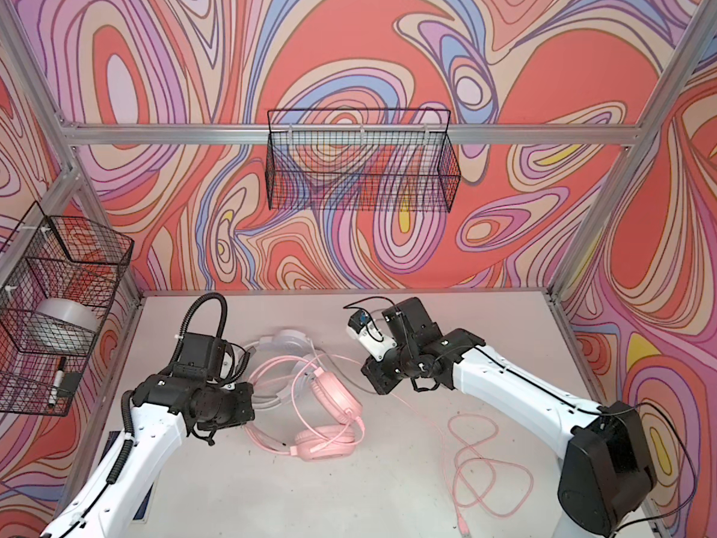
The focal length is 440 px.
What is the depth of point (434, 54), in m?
0.849
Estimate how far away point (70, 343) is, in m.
0.746
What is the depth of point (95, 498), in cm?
44.1
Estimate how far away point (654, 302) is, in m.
0.907
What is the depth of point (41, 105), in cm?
85.4
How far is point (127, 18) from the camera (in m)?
0.791
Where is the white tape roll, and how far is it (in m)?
(55, 324), 0.709 m
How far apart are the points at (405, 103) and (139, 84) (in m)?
0.534
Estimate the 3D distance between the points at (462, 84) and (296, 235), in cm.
50.6
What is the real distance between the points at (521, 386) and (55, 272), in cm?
77.8
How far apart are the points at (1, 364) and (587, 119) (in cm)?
121.7
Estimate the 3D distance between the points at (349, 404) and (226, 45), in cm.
70.4
